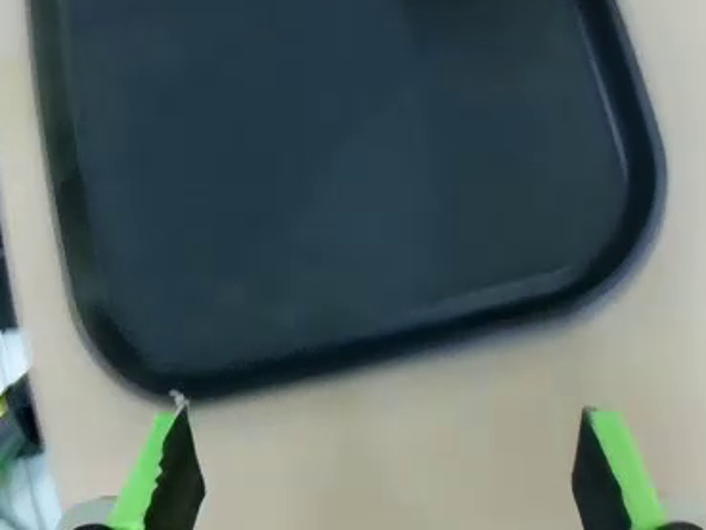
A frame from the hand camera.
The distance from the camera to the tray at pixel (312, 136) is 286 millimeters.
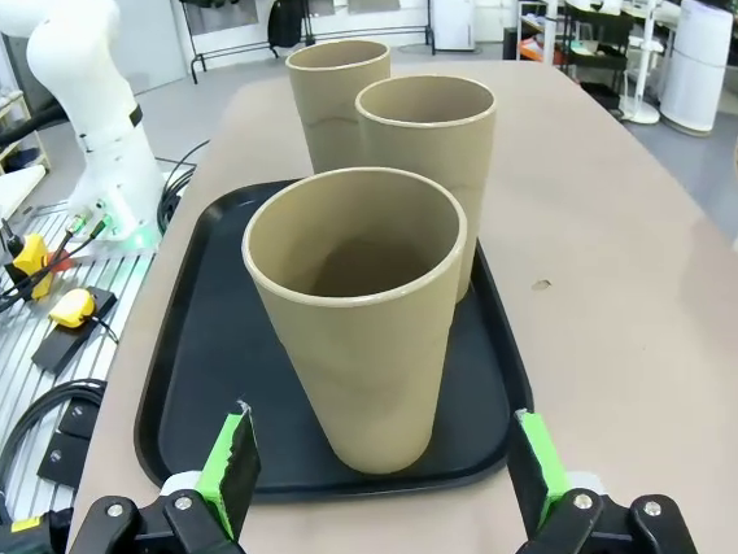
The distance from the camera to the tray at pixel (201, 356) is 340 millimeters.
